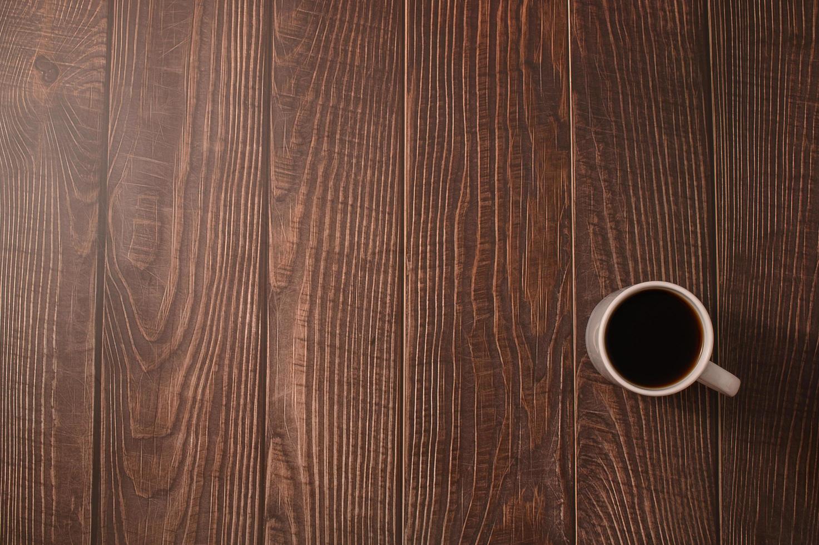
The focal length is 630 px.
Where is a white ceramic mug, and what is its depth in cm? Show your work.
Location: (697, 371)
Edge pixels: (589, 319), (738, 380)
Apparent size = sqrt((738 - 589)^2 + (380 - 319)^2) = 161 px
Physical size: about 11.3 cm
Distance = focal length * physical size / apparent size = 630 * 11.3 / 161 = 44.2 cm
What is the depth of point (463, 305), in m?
0.488
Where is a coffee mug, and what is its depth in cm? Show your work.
Location: (654, 340)
Edge pixels: (592, 316), (738, 380)
Apparent size = sqrt((738 - 592)^2 + (380 - 316)^2) = 159 px
Physical size: about 11.3 cm
Distance = focal length * physical size / apparent size = 630 * 11.3 / 159 = 44.8 cm
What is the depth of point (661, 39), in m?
0.501
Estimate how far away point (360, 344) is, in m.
0.481
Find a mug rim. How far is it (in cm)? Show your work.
Location: (703, 348)
Edge pixels: (600, 316), (710, 356)
Apparent size = sqrt((710 - 600)^2 + (356 - 316)^2) = 117 px
Physical size: about 8.1 cm
Distance = focal length * physical size / apparent size = 630 * 8.1 / 117 = 43.6 cm
